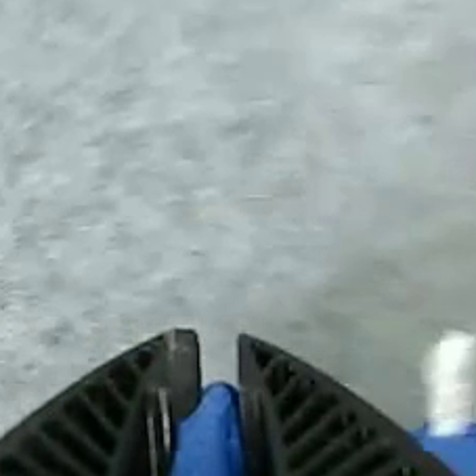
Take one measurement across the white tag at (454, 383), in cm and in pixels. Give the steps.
Real size ≈ 1.4 cm
Edge pixels: (422, 380), (474, 386)
Size in pixels = √((474 - 422)² + (386 - 380)²) = 52 px
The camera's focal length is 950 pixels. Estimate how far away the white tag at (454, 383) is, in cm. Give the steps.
Distance = focal length × real size / size in pixels = 950 × 1.4 / 52 = 25.6 cm
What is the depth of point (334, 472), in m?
0.102
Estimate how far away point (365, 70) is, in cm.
21.6
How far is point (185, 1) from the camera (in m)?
0.203
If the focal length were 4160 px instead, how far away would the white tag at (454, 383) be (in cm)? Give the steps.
Distance = focal length × real size / size in pixels = 4160 × 1.4 / 52 = 112.0 cm
